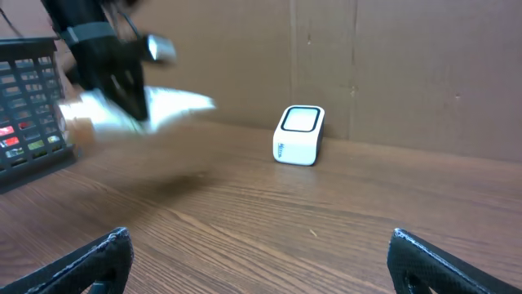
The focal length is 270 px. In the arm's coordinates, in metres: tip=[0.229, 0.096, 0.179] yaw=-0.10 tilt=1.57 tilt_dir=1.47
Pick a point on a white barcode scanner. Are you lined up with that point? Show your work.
White barcode scanner: pixel (298, 135)
Going straight down, the gripper lands: below the picture
Gap right in the picture ≈ 0.065 m
Gap up in the picture ≈ 0.411 m
Picture right, in the arm's axes = (cos(yaw), sin(yaw)) = (cos(-0.10), sin(-0.10)) = (0.995, -0.100)
Picture up, in the arm's axes = (-sin(yaw), cos(yaw)) = (0.100, 0.995)
Move = gap right · picture right + gap up · picture up = 0.065 · (0.995, -0.100) + 0.411 · (0.100, 0.995) = (0.106, 0.402) m
Target = tip + move = (0.229, 0.096) + (0.106, 0.402) = (0.335, 0.498) m
Length of the move = √(0.106² + 0.402²) = 0.416 m
Lined up (within 0.02 m)? 0.416 ≥ 0.02, so no
